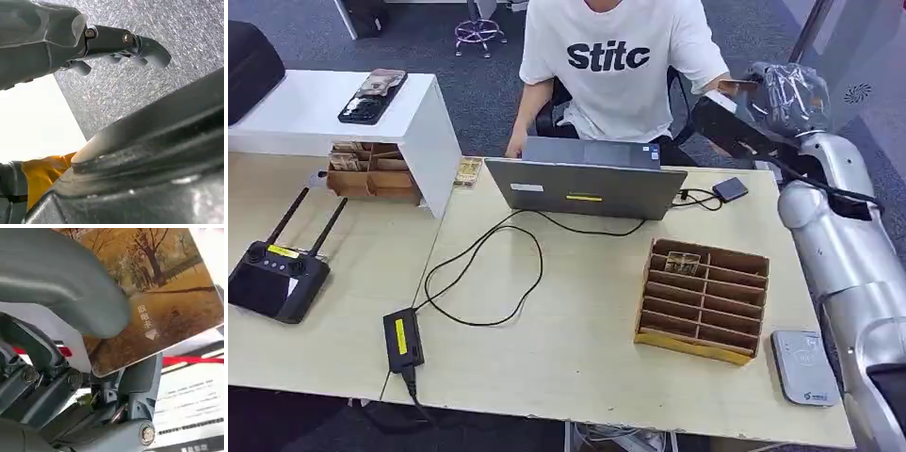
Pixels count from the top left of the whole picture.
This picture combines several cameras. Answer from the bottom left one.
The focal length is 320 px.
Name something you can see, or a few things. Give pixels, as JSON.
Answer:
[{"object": "card", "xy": [159, 284]}]

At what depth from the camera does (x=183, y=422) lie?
7527 mm

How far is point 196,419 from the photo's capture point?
7396 millimetres

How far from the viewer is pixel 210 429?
7.214 metres

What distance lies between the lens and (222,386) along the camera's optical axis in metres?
7.250

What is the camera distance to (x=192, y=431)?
7399 millimetres

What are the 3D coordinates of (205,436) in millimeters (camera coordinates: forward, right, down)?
(7239, 2183, 2231)

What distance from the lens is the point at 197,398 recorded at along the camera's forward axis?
745.0 cm

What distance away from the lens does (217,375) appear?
288.81 inches

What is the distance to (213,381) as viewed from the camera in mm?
7350
